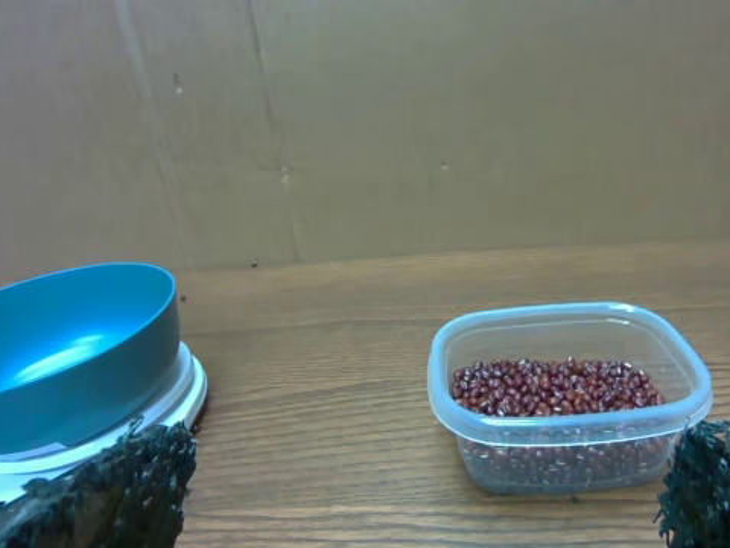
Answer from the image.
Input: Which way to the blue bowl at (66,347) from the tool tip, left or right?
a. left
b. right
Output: a.
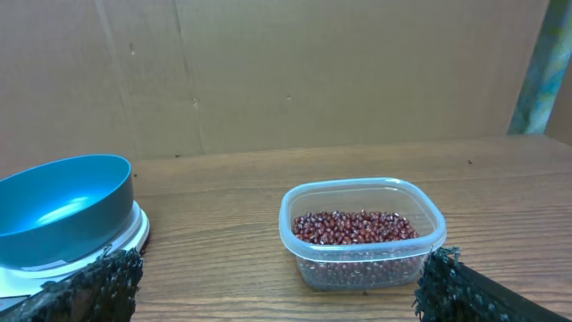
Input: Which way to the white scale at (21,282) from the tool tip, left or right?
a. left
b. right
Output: a.
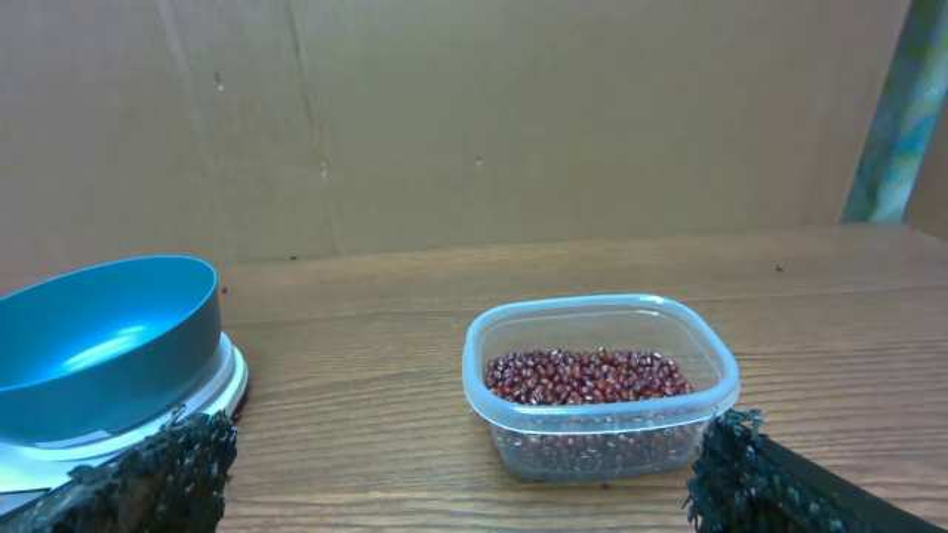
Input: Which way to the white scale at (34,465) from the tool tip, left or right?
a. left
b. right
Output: a.
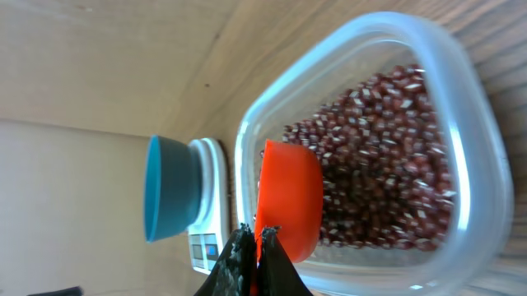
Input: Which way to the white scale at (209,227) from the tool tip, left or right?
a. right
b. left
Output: b.
